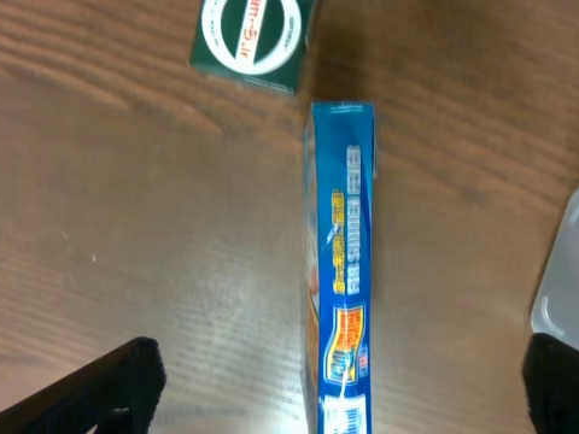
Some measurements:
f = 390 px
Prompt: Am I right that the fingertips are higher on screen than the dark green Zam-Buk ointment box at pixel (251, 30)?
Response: No.

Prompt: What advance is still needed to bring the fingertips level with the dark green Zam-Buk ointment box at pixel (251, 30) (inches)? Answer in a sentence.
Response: The along-axis distance from the fingertips to the dark green Zam-Buk ointment box at pixel (251, 30) works out to 6.8 in.

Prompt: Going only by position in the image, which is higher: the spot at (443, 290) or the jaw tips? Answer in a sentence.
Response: The spot at (443, 290) is higher in the image.

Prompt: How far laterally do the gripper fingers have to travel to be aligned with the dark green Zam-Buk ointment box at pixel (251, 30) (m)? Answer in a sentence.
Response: The TCP must translate sideways to align with the dark green Zam-Buk ointment box at pixel (251, 30), by 0.046 m to the left.

